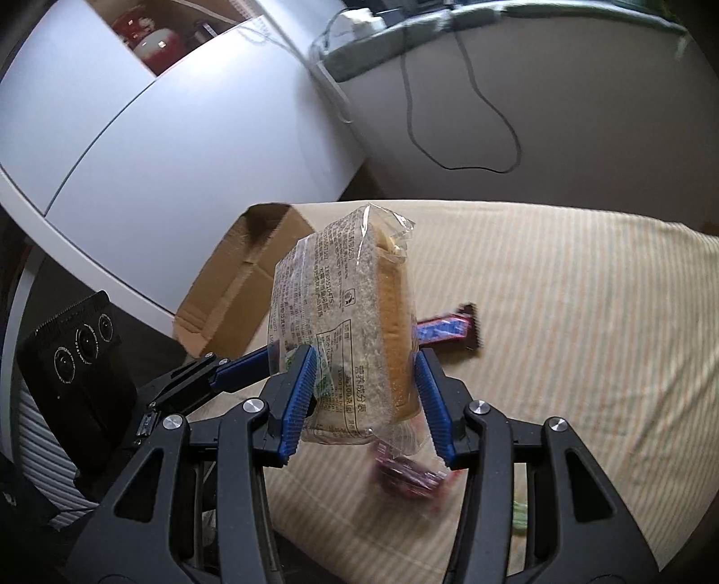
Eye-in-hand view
In this image, is pixel (x=160, y=280) over 20 centimetres away from the camera?
Yes.
How far is the cardboard box at (x=237, y=296) to the striped bed at (x=584, y=314), in centimeters? Reply in plain English.
Straight-line distance, the cardboard box at (x=237, y=296) to the striped bed at (x=584, y=314): 37.1 centimetres.
Tell me by how much the cardboard box at (x=237, y=296) is farther from the camera than the striped bed at (x=584, y=314). Give it in centimeters. Use a full sentence.
How much farther the cardboard box at (x=237, y=296) is than the striped bed at (x=584, y=314) from the camera: 15.3 centimetres.
Camera-to-pixel (x=392, y=495) range, in centimeters? Use a full sentence.
Pixel (x=392, y=495) is at a depth of 17.4 centimetres.
How far from the camera would you say pixel (x=164, y=262) is, in centimeters? Use a full sentence.
Pixel (x=164, y=262) lies at roughly 40.1 centimetres from the camera.
